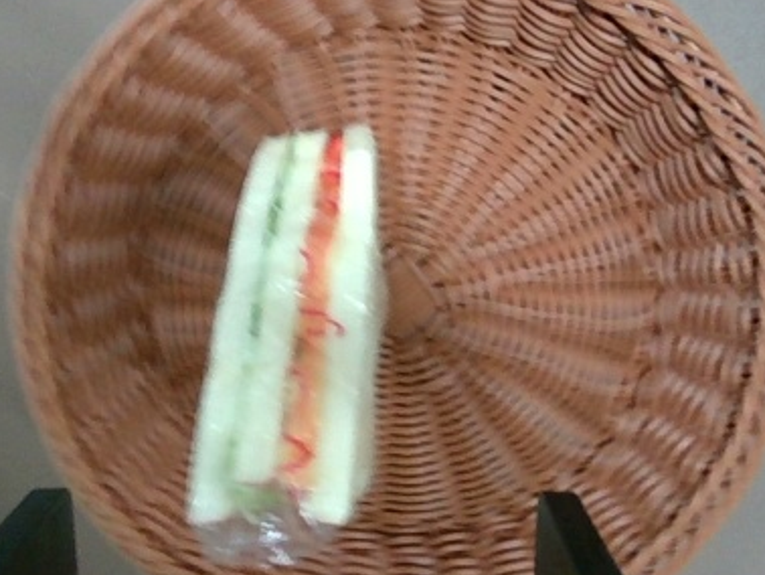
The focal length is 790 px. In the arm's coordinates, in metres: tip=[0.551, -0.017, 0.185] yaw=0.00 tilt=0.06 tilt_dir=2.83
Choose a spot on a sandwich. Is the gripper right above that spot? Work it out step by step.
Sandwich: pixel (290, 345)
Where the gripper would land: (344, 376)
Offset right in the image ≈ -0.018 m
Offset up in the image ≈ 0.008 m
Image right, in the arm's axes = (cos(yaw), sin(yaw)) = (cos(0.00), sin(0.00)) = (1.000, 0.000)
Image up, in the arm's axes = (-sin(yaw), cos(yaw)) = (0.000, 1.000)
Move = offset right × image right + offset up × image up = -0.018 × (1.000, 0.000) + 0.008 × (0.000, 1.000) = (-0.018, 0.008) m
New position = tip + move = (0.551, -0.017) + (-0.018, 0.008) = (0.533, -0.009) m
Distance to move = √((-0.018)² + 0.008²) = 0.01970 m
Lined up (within 0.02 m)? 0.01970 < 0.02, so yes
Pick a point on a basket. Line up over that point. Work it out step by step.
Basket: pixel (628, 365)
Where the gripper would land: (344, 376)
Offset right in the image ≈ 0.113 m
Offset up in the image ≈ -0.022 m
Image right, in the arm's axes = (cos(yaw), sin(yaw)) = (cos(0.00), sin(0.00)) = (1.000, 0.000)
Image up, in the arm's axes = (-sin(yaw), cos(yaw)) = (0.000, 1.000)
Move = offset right × image right + offset up × image up = 0.113 × (1.000, 0.000) + (-0.022) × (0.000, 1.000) = (0.113, -0.022) m
New position = tip + move = (0.551, -0.017) + (0.113, -0.022) = (0.664, -0.039) m
Distance to move = √(0.113² + (-0.022)²) = 0.115 m
Lined up before the move (within 0.02 m)? 0.115 ≥ 0.02, so no
